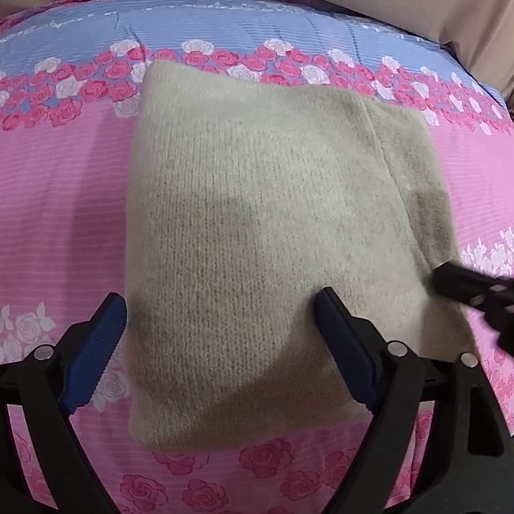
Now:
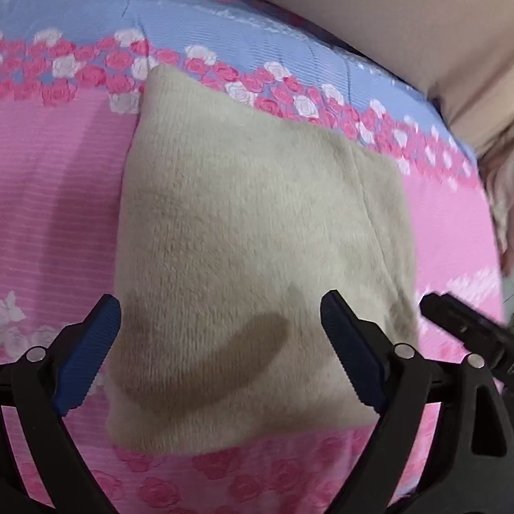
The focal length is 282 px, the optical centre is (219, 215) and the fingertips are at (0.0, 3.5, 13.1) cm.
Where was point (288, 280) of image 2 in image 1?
[299, 251]
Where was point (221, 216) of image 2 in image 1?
[217, 188]
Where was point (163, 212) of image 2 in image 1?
[158, 194]
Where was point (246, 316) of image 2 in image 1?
[253, 292]
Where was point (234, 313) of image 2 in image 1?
[239, 290]
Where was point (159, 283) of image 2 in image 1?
[157, 267]
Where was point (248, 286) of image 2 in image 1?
[252, 258]
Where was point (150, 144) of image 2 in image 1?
[145, 134]
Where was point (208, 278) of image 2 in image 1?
[206, 254]
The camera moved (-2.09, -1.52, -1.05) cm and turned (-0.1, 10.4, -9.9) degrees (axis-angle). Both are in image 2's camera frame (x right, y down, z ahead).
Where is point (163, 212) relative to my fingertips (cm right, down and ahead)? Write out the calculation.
Match in image 1: (158, 194)
Lens distortion: small
With the camera's turn undone = (158, 194) rotated by (0.1, -10.4, 9.9) degrees = (107, 177)
Shift in x = 107 - 163 = -56 px
Pixels from centre = 107 - 219 = -112 px
Depth = (focal length * move right - pixels from centre * move ahead) / shift = (282 * (-2.09) - (-112) * (-1.05)) / (-56) = (-589.38 - 117.6) / (-56) = -706.98 / (-56) = 12.6 cm
Right of the camera = (x - centre x) * depth / focal length = (163 - 219) * 12.6 / 282 = -2.5 cm
Down from the camera = (y - centre y) * depth / focal length = (212 - 215) * 12.6 / 282 = -0.1 cm
Offset = (right, down, depth) - fingertips = (-2.5, -0.1, 12.6) - (0.0, 3.5, 13.1) = (-2.5, -3.6, -0.5) cm
Between the fingers? no
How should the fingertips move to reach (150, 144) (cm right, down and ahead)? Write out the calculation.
Match in image 1: (145, 134)
Lens distortion: small
With the camera's turn undone = (145, 134) rotated by (0.1, -10.4, 9.9) degrees = (104, 112)
Shift in x = 104 - 150 = -46 px
Pixels from centre = 104 - 219 = -115 px
Depth = (focal length * move right - pixels from centre * move ahead) / shift = (282 * (-2.09) - (-115) * (-1.05)) / (-46) = (-589.38 - 120.75) / (-46) = -710.13 / (-46) = 15.4 cm
Right of the camera: about -3.9 cm
Down from the camera: about -4.1 cm
Offset = (right, down, depth) - fingertips = (-3.9, -4.1, 15.4) - (0.0, 3.5, 13.1) = (-3.9, -7.6, 2.3) cm
Between the fingers? no
